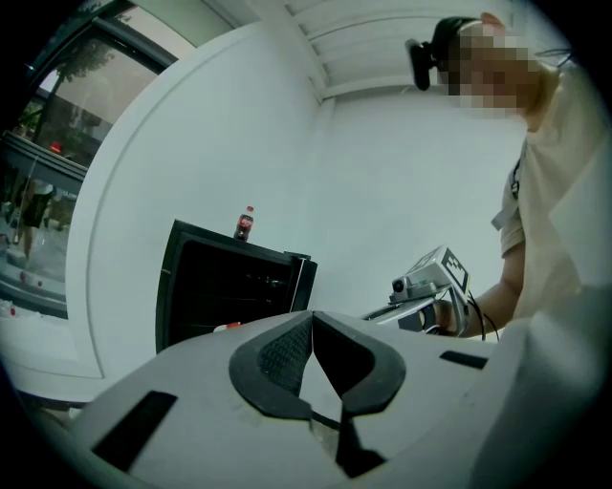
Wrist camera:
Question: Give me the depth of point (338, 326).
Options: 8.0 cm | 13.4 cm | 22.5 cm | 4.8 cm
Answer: 8.0 cm

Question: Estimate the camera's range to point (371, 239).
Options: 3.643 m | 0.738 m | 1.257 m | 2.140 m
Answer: 0.738 m

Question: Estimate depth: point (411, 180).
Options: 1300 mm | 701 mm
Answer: 701 mm

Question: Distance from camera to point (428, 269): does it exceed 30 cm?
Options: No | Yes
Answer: No

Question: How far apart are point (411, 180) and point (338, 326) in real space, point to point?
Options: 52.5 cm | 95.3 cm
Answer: 95.3 cm

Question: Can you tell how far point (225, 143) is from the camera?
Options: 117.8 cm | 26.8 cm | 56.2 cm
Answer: 56.2 cm

